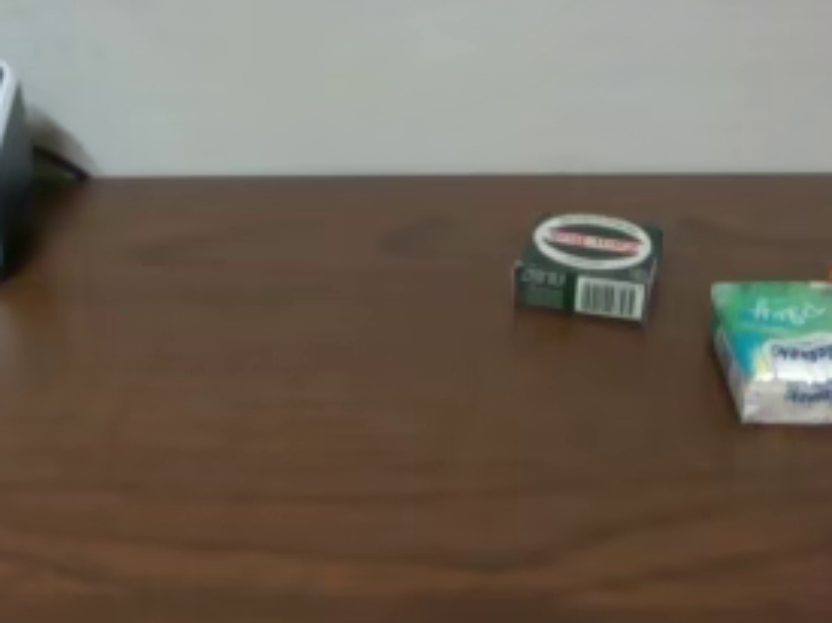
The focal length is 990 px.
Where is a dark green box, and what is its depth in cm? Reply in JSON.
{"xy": [588, 264], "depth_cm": 45.6}
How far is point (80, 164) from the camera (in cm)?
61.8
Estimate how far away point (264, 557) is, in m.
0.338
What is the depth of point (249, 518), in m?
0.354
